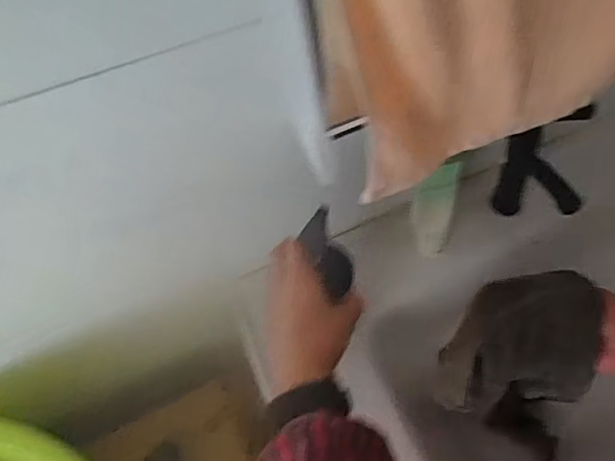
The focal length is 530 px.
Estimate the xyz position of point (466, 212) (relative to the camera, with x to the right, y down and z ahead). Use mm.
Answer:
(228, -26, 720)

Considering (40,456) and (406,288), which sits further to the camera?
(406,288)

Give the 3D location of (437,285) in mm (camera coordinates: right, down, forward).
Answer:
(192, 78, 743)

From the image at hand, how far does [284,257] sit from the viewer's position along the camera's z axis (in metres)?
0.51

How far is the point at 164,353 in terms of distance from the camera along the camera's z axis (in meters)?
0.78

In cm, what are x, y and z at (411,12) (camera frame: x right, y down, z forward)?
(6.3, -13.0, 30.3)

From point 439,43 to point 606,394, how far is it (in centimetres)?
52.0

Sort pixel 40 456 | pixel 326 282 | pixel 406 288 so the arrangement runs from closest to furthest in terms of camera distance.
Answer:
pixel 326 282
pixel 40 456
pixel 406 288

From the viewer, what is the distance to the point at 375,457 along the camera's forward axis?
37.6 centimetres

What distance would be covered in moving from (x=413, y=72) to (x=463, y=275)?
0.46 meters

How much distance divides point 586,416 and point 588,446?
3.4cm

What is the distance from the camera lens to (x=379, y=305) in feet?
2.42

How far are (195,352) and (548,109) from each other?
0.58m

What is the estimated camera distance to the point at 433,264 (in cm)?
74.0

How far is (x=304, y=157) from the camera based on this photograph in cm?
55.0

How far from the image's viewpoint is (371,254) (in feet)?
2.39

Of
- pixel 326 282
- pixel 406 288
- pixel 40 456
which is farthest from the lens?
pixel 406 288

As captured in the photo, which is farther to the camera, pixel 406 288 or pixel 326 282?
pixel 406 288

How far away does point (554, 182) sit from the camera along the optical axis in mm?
580

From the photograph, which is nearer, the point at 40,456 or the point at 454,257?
the point at 40,456

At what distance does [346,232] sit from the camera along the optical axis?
0.72 metres

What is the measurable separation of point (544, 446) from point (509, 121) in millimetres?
426

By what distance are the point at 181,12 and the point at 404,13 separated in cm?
35.8
